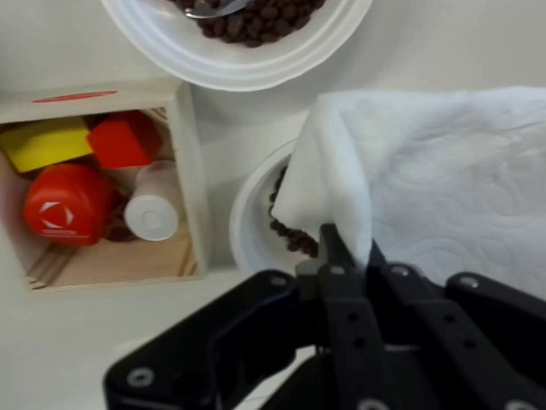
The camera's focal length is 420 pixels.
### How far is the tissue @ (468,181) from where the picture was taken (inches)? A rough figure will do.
7 in.

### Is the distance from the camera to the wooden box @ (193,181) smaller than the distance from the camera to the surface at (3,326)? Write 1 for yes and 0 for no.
1

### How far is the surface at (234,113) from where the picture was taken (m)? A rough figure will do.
0.30 m.

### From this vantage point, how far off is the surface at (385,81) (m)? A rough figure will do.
0.30 m.

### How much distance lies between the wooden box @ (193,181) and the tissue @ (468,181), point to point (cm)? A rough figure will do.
18 cm.

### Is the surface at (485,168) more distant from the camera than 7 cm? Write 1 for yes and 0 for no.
1

